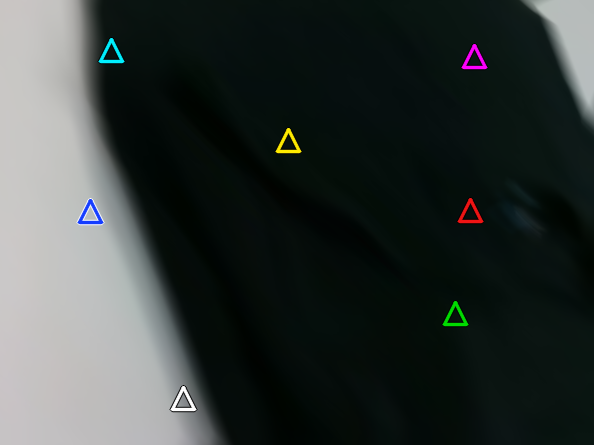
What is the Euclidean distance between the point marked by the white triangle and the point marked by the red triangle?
222 millimeters.
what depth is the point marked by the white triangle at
180 millimeters.
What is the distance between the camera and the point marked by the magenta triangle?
433 millimeters.
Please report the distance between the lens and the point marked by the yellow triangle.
258 millimeters.
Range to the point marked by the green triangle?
281 millimeters.
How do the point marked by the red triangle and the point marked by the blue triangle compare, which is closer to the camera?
The point marked by the blue triangle.
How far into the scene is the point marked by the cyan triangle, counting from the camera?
213 millimeters.
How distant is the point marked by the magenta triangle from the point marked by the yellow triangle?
242 millimeters.
